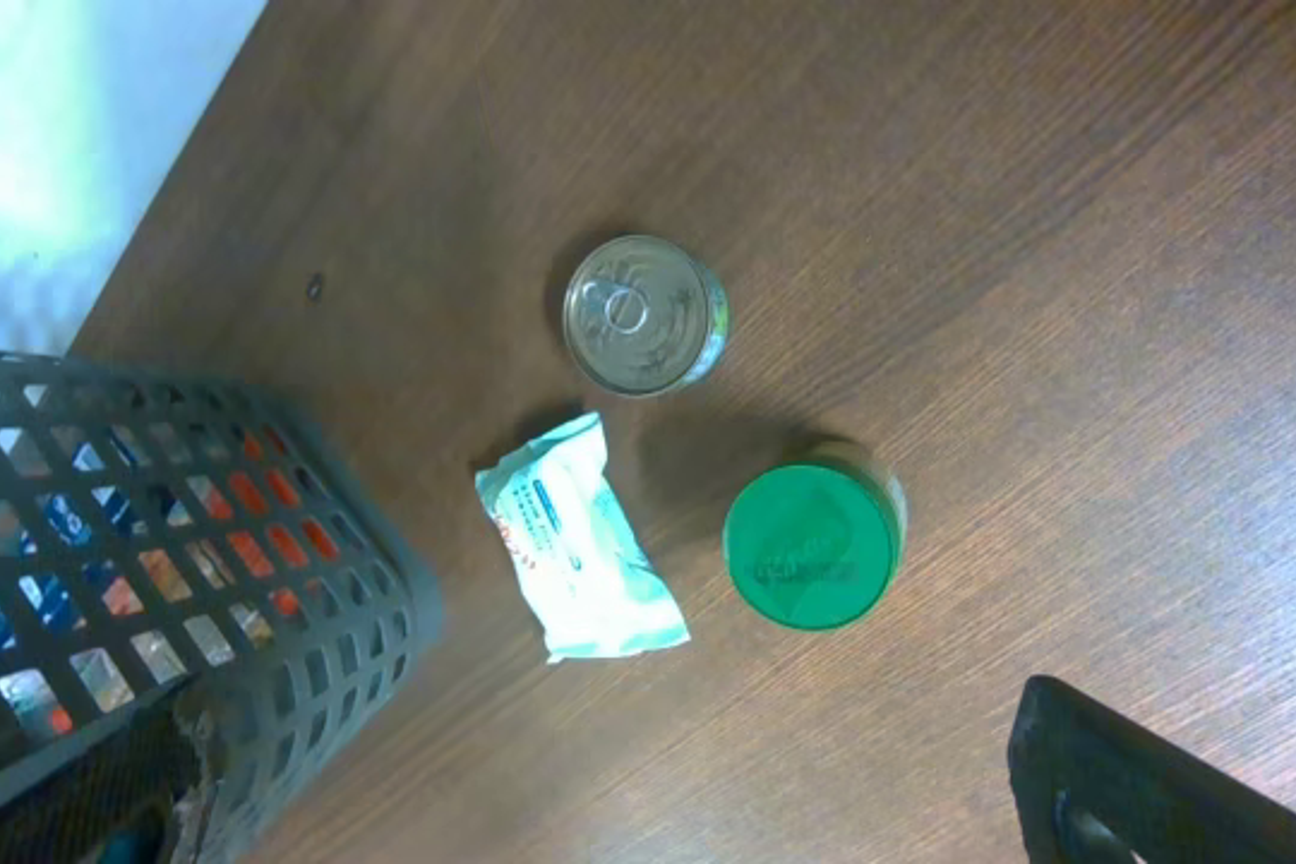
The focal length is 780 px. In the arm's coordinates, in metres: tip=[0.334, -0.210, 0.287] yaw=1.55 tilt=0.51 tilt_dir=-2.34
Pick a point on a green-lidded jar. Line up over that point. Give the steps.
Green-lidded jar: pixel (817, 514)
Spot straight below the gripper: (840, 474)
Error right in the image ≈ -0.008 m
Error up in the image ≈ -0.015 m
Image right, in the arm's axes = (cos(yaw), sin(yaw)) = (cos(1.55), sin(1.55)) = (0.021, 1.000)
Image up, in the arm's axes = (-sin(yaw), cos(yaw)) = (-1.000, 0.021)
Move = error right × image right + error up × image up = -0.008 × (0.021, 1.000) + (-0.015) × (-1.000, 0.021) = (0.015, -0.008) m
Goal = tip + move = (0.334, -0.210) + (0.015, -0.008) = (0.349, -0.218) m
Length of the move = √(0.015² + (-0.008)²) = 0.017 m
Lined up already (within 0.02 m)? 0.017 < 0.02, so yes
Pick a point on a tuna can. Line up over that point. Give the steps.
Tuna can: pixel (646, 308)
Spot straight below the gripper: (840, 474)
Error right in the image ≈ -0.095 m
Error up in the image ≈ 0.067 m
Image right, in the arm's axes = (cos(yaw), sin(yaw)) = (cos(1.55), sin(1.55)) = (0.021, 1.000)
Image up, in the arm's axes = (-sin(yaw), cos(yaw)) = (-1.000, 0.021)
Move = error right × image right + error up × image up = -0.095 × (0.021, 1.000) + 0.067 × (-1.000, 0.021) = (-0.069, -0.094) m
Goal = tip + move = (0.334, -0.210) + (-0.069, -0.094) = (0.265, -0.304) m
Length of the move = √((-0.069)² + (-0.094)²) = 0.117 m
Lined up already (within 0.02 m)? 0.117 ≥ 0.02, so no
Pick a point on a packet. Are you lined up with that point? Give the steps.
Packet: pixel (594, 589)
Spot straight below the gripper: (840, 474)
Error right in the image ≈ -0.121 m
Error up in the image ≈ -0.070 m
Image right, in the arm's axes = (cos(yaw), sin(yaw)) = (cos(1.55), sin(1.55)) = (0.021, 1.000)
Image up, in the arm's axes = (-sin(yaw), cos(yaw)) = (-1.000, 0.021)
Move = error right × image right + error up × image up = -0.121 × (0.021, 1.000) + (-0.070) × (-1.000, 0.021) = (0.067, -0.122) m
Goal = tip + move = (0.334, -0.210) + (0.067, -0.122) = (0.401, -0.332) m
Length of the move = √(0.067² + (-0.122)²) = 0.139 m
Lined up (within 0.02 m)? 0.139 ≥ 0.02, so no
